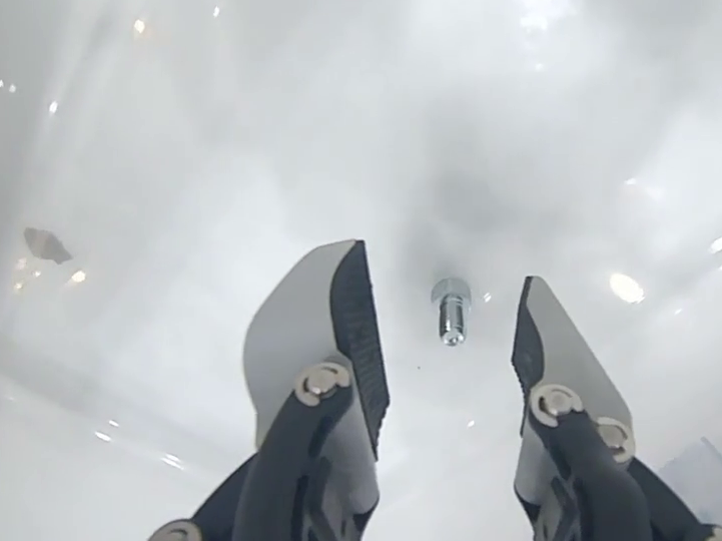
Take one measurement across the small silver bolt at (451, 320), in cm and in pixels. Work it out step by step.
True span ~ 2.2 cm
Edge pixels: (451, 278), (451, 346)
Span in the image = 346 - 278 = 68 px
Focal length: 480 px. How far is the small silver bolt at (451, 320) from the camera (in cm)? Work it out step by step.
Depth = focal length * true span / span in the image = 480 * 2.2 / 68 = 15.5 cm
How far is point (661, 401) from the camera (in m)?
0.18
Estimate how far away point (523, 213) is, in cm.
14.2
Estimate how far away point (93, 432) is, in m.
0.19
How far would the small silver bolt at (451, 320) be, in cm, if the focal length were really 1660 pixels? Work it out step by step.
Depth = focal length * true span / span in the image = 1660 * 2.2 / 68 = 53.7 cm
